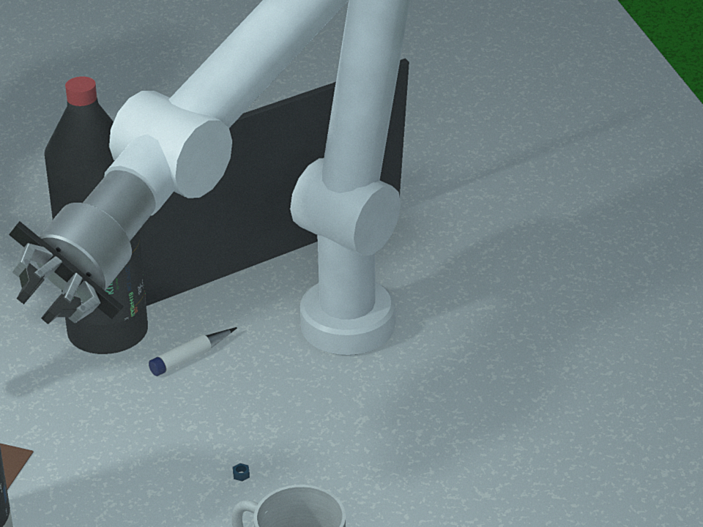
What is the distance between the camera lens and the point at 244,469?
1.960 metres

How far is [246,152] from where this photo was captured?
2.118 meters

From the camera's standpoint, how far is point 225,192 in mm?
2137

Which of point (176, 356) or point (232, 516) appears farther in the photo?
point (176, 356)

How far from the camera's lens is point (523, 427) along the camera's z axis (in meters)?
2.010

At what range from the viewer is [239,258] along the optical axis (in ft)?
7.259

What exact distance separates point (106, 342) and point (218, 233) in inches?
6.96

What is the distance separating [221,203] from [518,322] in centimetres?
34.7

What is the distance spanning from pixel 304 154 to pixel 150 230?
193 mm

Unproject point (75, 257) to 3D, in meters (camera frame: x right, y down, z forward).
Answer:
(-0.241, -0.005, 1.724)

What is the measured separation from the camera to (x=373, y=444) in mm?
1992

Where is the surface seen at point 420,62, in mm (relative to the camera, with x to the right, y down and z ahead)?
(91, -263, 2586)

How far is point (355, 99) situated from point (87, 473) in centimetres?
45.7

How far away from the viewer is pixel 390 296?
83.89 inches

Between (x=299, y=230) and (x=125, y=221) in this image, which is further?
(x=299, y=230)

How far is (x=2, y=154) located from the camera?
2.426 m
